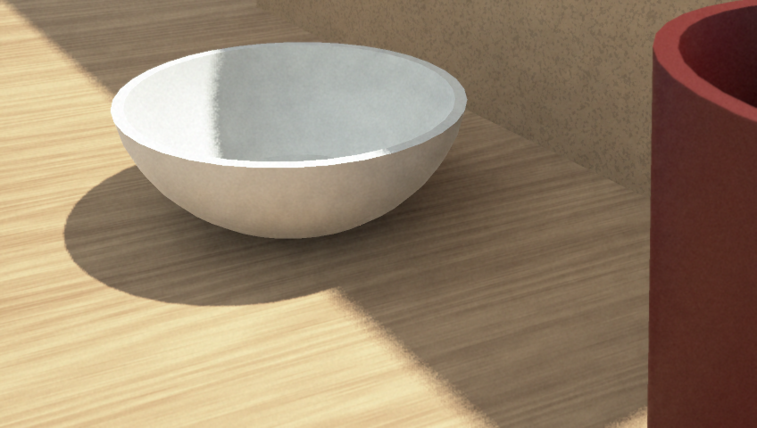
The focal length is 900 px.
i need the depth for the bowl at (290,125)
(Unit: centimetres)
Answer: Approx. 27 centimeters.
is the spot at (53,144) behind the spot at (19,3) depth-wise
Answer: Nope.
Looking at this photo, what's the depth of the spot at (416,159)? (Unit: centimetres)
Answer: Approx. 21 centimeters.
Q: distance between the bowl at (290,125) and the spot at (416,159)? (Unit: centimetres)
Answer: Approx. 7 centimeters.
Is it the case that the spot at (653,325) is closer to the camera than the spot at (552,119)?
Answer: Yep.
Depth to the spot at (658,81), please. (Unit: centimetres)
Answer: Approx. 11 centimeters.
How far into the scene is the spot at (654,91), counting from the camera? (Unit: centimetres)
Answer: Approx. 11 centimeters.
